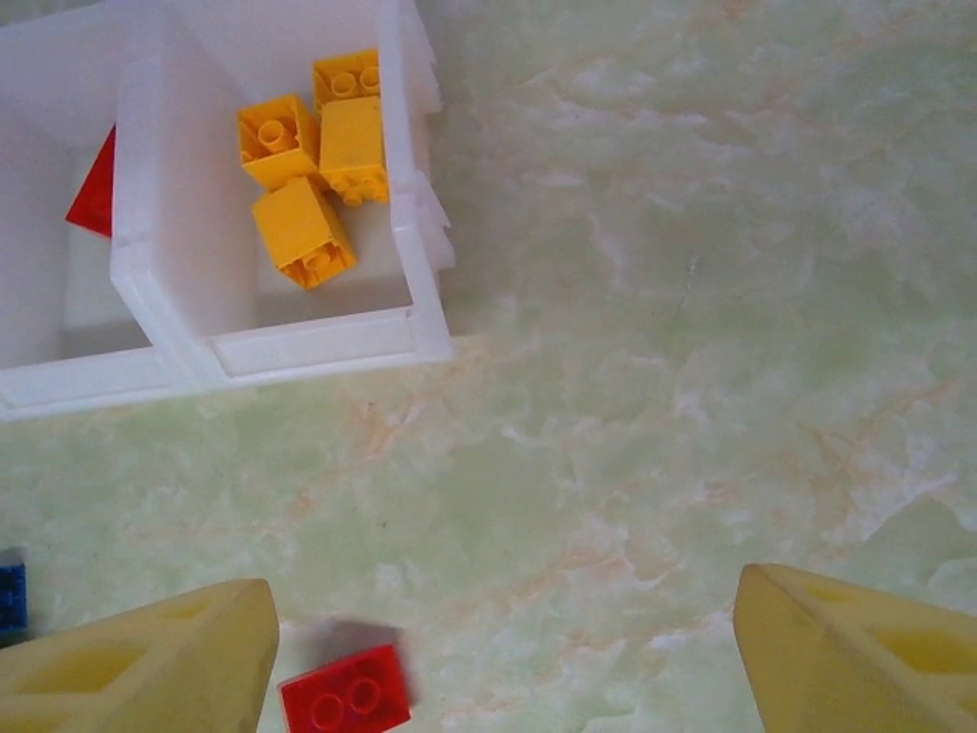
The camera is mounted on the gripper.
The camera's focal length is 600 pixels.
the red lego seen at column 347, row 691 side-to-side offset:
left 6.3 cm
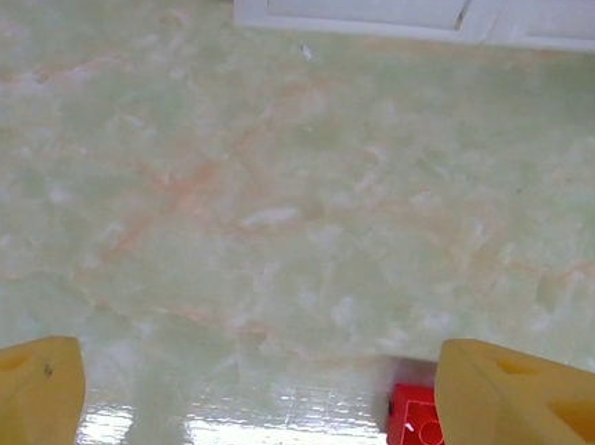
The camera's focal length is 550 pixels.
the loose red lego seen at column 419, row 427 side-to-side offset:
right 7.8 cm
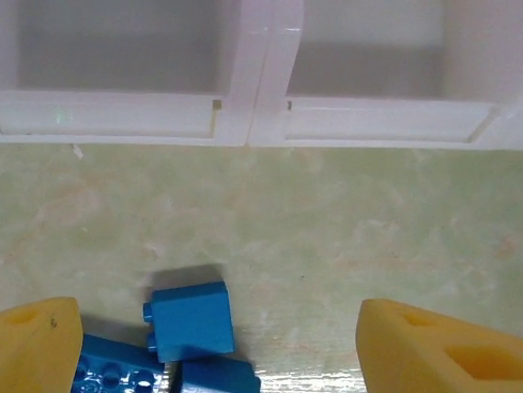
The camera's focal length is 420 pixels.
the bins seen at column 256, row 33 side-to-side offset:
right 1.2 cm
